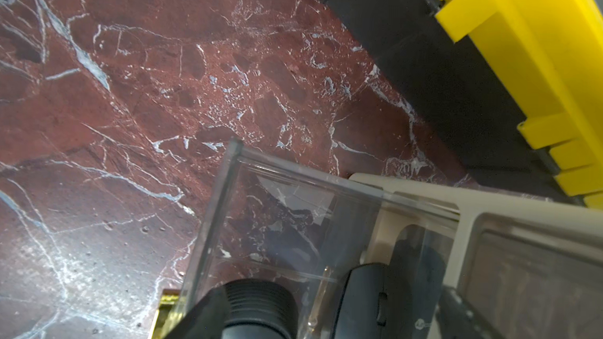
**Question:** I'm trying to aim at the yellow toolbox near (579,1) — tell me the sideways and up/down shift.
**Answer:** Needs 12.9 cm to the right and 9.1 cm up to point at the yellow toolbox near (579,1).

**Question:** Still short of the yellow toolbox near (579,1) after the jaws advance 6.7 cm straight ahead? Answer yes or no.
**Answer:** yes

